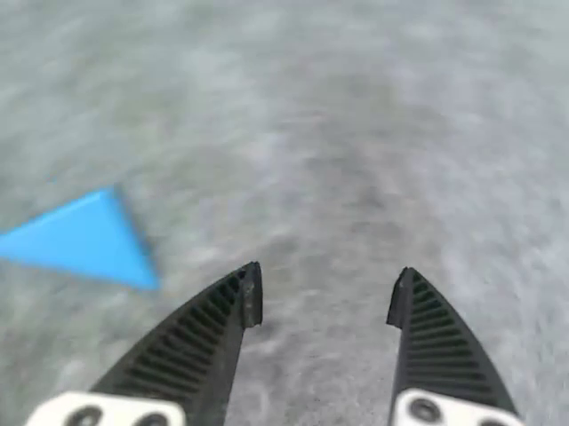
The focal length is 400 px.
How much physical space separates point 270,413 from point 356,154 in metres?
0.107

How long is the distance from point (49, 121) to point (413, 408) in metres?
0.116

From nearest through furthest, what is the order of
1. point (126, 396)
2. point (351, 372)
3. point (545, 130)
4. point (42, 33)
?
point (126, 396) < point (42, 33) < point (351, 372) < point (545, 130)

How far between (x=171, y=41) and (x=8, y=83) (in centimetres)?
4.6

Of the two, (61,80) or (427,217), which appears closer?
(61,80)

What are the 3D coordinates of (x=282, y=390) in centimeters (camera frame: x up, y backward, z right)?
(-7.0, -15.8, -0.4)

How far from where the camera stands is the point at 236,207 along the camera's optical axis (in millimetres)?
140

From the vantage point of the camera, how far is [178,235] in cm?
13.3

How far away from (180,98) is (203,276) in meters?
0.059

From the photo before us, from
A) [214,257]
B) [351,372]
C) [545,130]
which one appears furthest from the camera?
[545,130]

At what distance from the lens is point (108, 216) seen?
118 mm

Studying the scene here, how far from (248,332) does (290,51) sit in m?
0.102

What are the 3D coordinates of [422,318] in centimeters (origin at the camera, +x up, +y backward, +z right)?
(-2.7, -10.3, 3.3)

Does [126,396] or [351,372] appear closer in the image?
[126,396]

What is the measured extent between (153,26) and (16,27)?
1.39 inches

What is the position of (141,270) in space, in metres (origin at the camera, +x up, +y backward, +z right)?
(-0.018, -0.125, -0.047)

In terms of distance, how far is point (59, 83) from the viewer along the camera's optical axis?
0.112 metres

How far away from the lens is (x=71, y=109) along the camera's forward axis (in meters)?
0.114

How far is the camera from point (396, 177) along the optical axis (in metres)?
0.167

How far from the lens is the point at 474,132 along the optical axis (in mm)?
183

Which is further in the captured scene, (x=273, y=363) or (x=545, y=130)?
(x=545, y=130)

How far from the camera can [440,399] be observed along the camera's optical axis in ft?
0.245

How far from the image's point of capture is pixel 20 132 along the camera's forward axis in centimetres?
11.0
